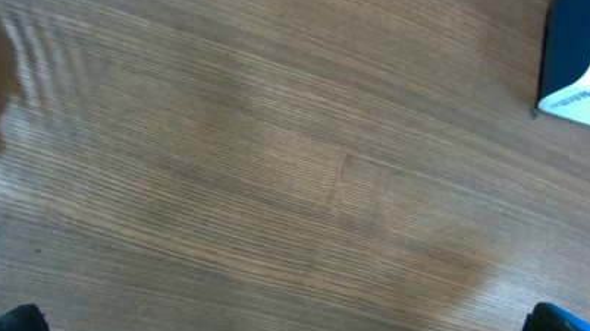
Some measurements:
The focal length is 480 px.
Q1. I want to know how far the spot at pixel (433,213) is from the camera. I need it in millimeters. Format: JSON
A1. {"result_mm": 352}

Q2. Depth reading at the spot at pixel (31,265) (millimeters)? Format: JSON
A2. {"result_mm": 267}

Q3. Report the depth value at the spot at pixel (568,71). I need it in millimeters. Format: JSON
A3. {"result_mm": 356}

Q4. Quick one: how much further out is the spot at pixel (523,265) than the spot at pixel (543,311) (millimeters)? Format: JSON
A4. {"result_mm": 281}

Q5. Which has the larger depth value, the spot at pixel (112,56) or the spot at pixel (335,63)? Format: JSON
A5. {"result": "spot at pixel (335,63)"}

